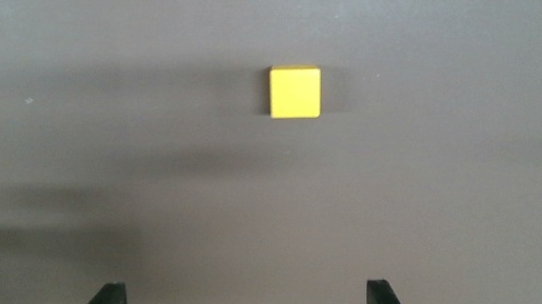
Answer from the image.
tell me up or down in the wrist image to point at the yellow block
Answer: up
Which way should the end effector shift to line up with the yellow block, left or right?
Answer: right
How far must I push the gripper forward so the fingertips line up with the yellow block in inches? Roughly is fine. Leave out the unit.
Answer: 11
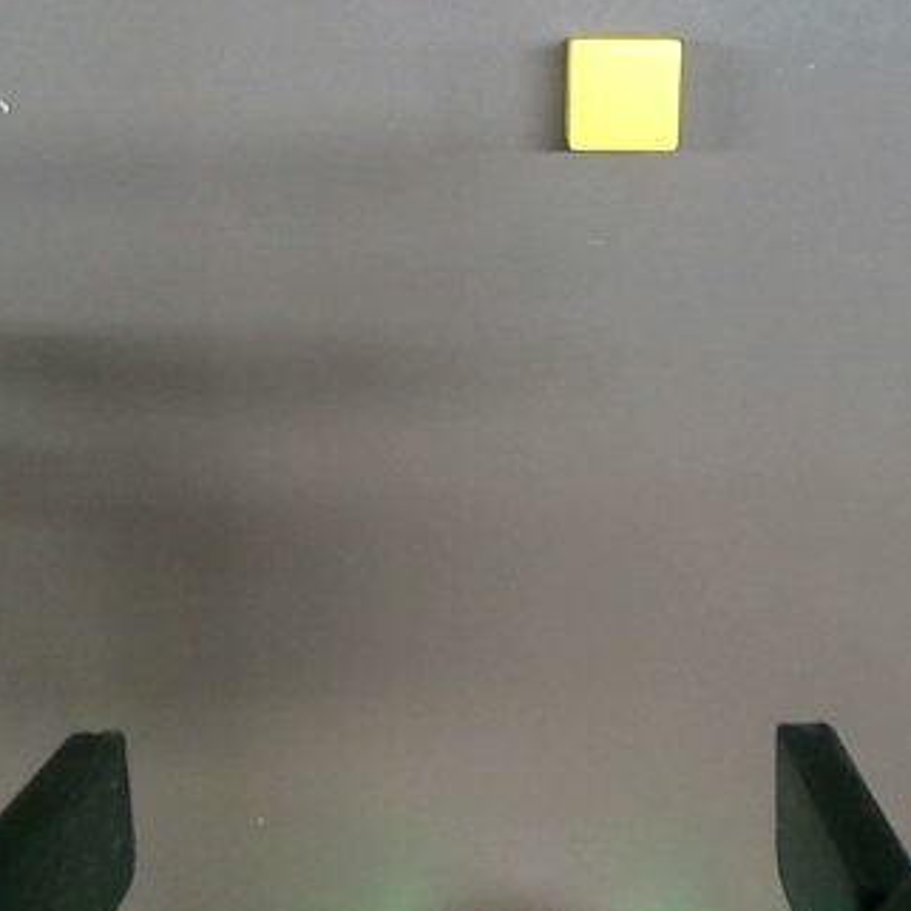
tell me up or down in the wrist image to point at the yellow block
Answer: up
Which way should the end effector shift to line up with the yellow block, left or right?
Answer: right
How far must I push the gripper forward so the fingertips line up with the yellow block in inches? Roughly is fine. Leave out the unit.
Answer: 15
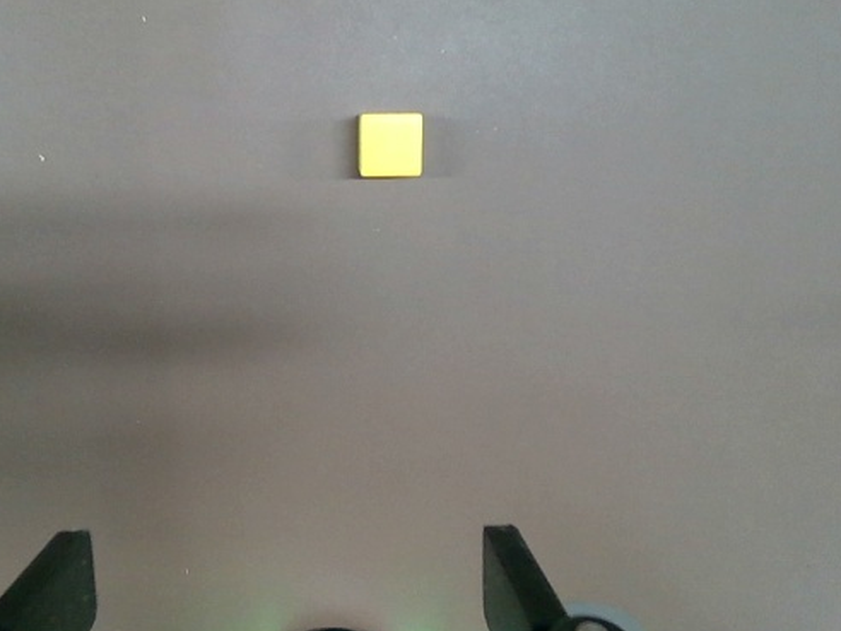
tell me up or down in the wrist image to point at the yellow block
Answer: up
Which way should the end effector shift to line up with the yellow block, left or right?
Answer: right
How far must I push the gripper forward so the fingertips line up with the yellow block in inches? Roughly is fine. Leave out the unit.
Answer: 16
